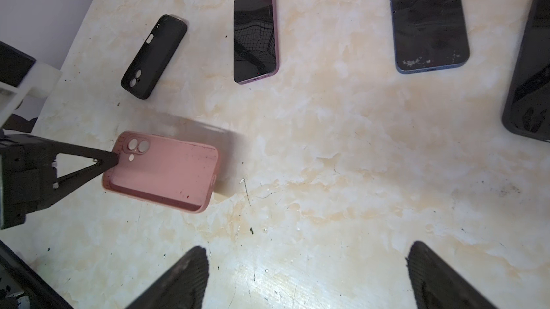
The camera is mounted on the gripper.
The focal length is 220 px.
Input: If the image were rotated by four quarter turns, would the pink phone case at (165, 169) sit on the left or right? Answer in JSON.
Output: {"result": "left"}
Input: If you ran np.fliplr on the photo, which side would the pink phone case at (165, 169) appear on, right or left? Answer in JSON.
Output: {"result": "right"}
